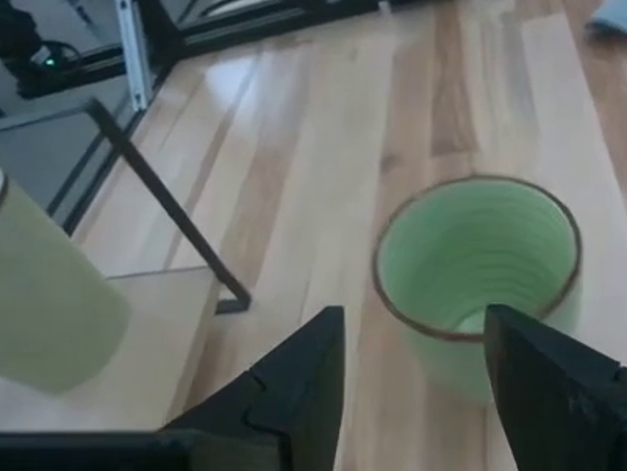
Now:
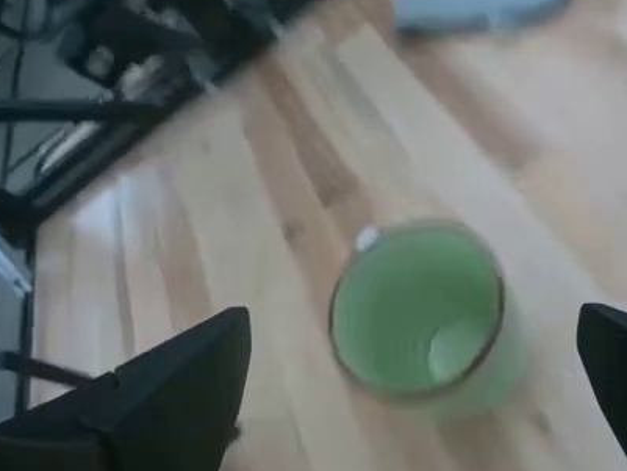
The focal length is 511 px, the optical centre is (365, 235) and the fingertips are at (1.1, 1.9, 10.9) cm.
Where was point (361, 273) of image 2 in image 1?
[439, 200]
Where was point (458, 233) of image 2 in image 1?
[558, 209]
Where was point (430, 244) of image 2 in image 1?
[522, 207]
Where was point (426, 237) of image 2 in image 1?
[522, 196]
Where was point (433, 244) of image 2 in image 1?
[525, 209]
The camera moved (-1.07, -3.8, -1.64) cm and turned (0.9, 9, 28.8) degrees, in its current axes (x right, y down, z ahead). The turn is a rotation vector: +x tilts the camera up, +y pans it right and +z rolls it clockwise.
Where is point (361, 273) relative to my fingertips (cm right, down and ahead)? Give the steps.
In image 1: (439, 200)
Lens distortion: small
Corrected for the turn = (439, 200) rotated by (-0.9, -9, -28.8) degrees = (338, 197)
Disparity in y = 197 - 273 = -76 px
Pixels from centre = 197 - 235 = -38 px
Depth = (focal length * move down - pixels from centre * move ahead) / disparity = (511 * (-3.8) - (-38) * (-1.64)) / (-76) = (-1941.8 - 62.32) / (-76) = -2004.12 / (-76) = 26.4 cm
Right of the camera = (x - centre x) * depth / focal length = (361 - 365) * 26.4 / 511 = -0.2 cm
Down from the camera = (y - centre y) * depth / focal length = (273 - 235) * 26.4 / 511 = 2.0 cm
From the fingertips = (right, down, depth) - fingertips = (-0.2, 2.0, 26.4) - (1.1, 1.9, 10.9) = (-1.3, 0.1, 15.5) cm
Between the fingers? no
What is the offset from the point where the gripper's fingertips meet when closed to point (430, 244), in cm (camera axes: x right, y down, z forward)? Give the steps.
In image 1: (522, 207)
Lens distortion: small
Corrected for the turn = (522, 207) rotated by (-0.9, -9, -28.8) degrees = (411, 165)
Disparity in y = 165 - 244 = -79 px
Pixels from centre = 165 - 235 = -70 px
Depth = (focal length * move down - pixels from centre * move ahead) / disparity = (511 * (-3.8) - (-70) * (-1.64)) / (-79) = (-1941.8 - 114.8) / (-79) = -2056.6 / (-79) = 26.0 cm
Right of the camera = (x - centre x) * depth / focal length = (430 - 365) * 26.0 / 511 = 3.3 cm
Down from the camera = (y - centre y) * depth / focal length = (244 - 235) * 26.0 / 511 = 0.5 cm
From the fingertips = (right, down, depth) - fingertips = (3.3, 0.5, 26.0) - (1.1, 1.9, 10.9) = (2.2, -1.4, 15.1) cm
Between the fingers? no
